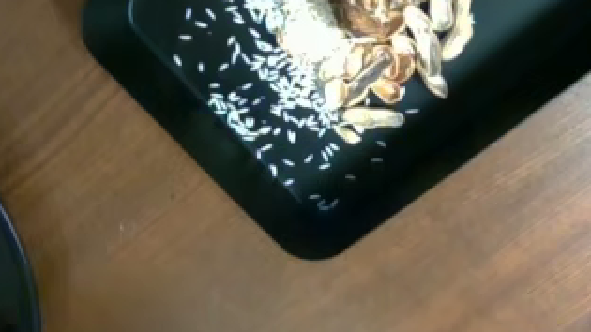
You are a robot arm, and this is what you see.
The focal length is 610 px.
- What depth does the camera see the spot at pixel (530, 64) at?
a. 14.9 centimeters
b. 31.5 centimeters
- b
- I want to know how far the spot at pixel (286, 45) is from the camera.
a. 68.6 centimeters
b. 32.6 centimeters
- b
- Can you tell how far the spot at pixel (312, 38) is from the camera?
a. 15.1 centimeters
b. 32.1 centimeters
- b
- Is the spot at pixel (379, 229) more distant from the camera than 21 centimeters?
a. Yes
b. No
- a
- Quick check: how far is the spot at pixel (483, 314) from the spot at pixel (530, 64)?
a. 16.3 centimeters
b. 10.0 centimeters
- a
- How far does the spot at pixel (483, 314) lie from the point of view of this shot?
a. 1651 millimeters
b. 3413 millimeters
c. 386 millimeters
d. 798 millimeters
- c
